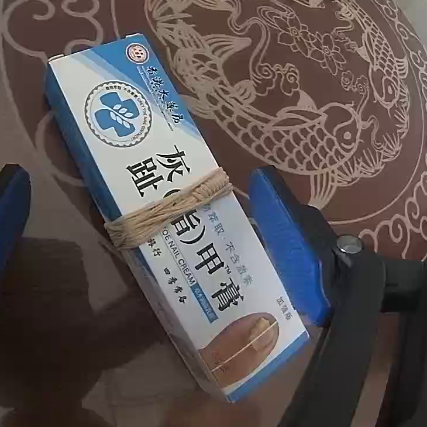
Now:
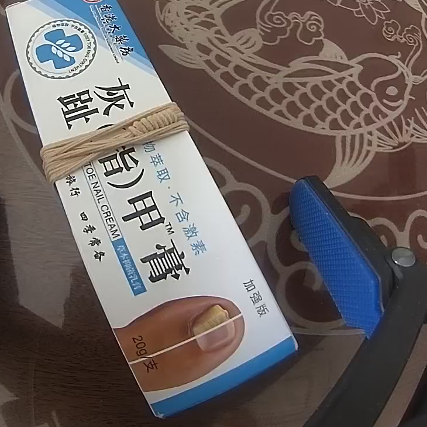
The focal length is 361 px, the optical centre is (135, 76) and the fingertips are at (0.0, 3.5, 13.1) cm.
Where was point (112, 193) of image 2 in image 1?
[185, 248]
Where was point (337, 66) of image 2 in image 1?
[309, 115]
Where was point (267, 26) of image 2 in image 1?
[258, 77]
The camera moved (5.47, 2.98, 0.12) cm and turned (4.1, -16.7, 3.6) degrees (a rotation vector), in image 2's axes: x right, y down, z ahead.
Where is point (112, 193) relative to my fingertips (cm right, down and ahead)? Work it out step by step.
In image 1: (185, 248)
Lens distortion: large, but it mostly cancels out here
Without the rotation = (185, 248) rotated by (-4.1, 16.7, -3.6) degrees = (318, 292)
Disparity in x = 318 - 112 = 206 px
Pixels from centre = 318 - 135 = 183 px
Depth = (focal length * move right - pixels from centre * move ahead) / disparity = (361 * 5.47 - 183 * 0.12) / 206 = (1974.67 - 21.96) / 206 = 1952.71 / 206 = 9.5 cm
Right of the camera = (x - centre x) * depth / focal length = (112 - 135) * 9.5 / 361 = -0.6 cm
Down from the camera = (y - centre y) * depth / focal length = (193 - 76) * 9.5 / 361 = 3.1 cm
Offset = (right, down, depth) - fingertips = (-0.6, 3.1, 9.5) - (0.0, 3.5, 13.1) = (-0.6, -0.4, -3.6) cm
Between the fingers? maybe
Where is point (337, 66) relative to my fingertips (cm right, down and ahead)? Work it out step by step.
In image 1: (309, 115)
Lens distortion: large, but it mostly cancels out here
Without the rotation = (309, 115) rotated by (-4.1, 16.7, -3.6) degrees = (472, 136)
Disparity in x = 472 - 337 = 135 px
Pixels from centre = 472 - 135 = 337 px
Depth = (focal length * move right - pixels from centre * move ahead) / disparity = (361 * 5.47 - 337 * 0.12) / 135 = (1974.67 - 40.44) / 135 = 1934.23 / 135 = 14.3 cm
Right of the camera: about 9.0 cm
Down from the camera: about -0.4 cm
Offset = (right, down, depth) - fingertips = (9.0, -0.4, 14.3) - (0.0, 3.5, 13.1) = (9.0, -3.9, 1.2) cm
Between the fingers? no
